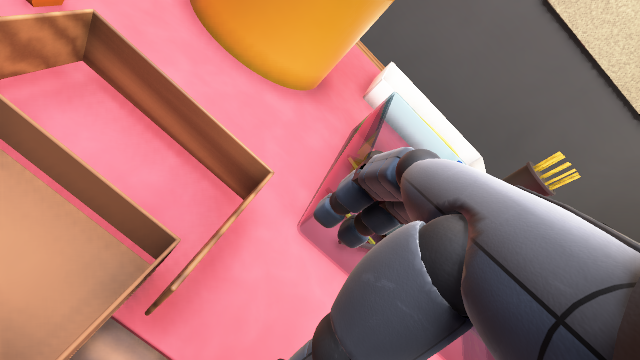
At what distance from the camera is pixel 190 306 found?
27.2 cm

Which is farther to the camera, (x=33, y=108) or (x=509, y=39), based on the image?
(x=509, y=39)

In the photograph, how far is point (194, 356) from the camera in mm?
253

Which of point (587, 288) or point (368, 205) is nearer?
point (587, 288)

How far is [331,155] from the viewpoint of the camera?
555mm

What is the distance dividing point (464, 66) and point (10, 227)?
173.9cm

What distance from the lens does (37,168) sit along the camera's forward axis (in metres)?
0.256

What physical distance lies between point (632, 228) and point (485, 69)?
1232 mm

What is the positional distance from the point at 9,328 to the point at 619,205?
7.653ft

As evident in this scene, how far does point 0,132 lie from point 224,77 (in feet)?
0.971

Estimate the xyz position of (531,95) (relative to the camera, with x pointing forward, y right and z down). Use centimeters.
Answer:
(152.6, 104.4, -41.7)

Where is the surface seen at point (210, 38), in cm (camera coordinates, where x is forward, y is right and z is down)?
(51.5, -18.2, -23.6)

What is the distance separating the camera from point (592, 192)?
1.675 meters

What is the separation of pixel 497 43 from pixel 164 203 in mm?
1659

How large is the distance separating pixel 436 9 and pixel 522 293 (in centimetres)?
171.7

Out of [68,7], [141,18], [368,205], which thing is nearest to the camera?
[368,205]

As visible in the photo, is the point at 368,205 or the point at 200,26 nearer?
the point at 368,205

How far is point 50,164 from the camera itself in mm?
229

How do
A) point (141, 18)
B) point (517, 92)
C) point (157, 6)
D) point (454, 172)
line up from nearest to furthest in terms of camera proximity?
point (454, 172), point (141, 18), point (157, 6), point (517, 92)

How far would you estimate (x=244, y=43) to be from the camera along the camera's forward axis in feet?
1.672

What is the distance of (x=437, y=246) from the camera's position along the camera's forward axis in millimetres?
68

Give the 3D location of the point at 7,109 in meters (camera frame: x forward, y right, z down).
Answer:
(0.210, -0.212, -0.048)

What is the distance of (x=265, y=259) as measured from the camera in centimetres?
34.7
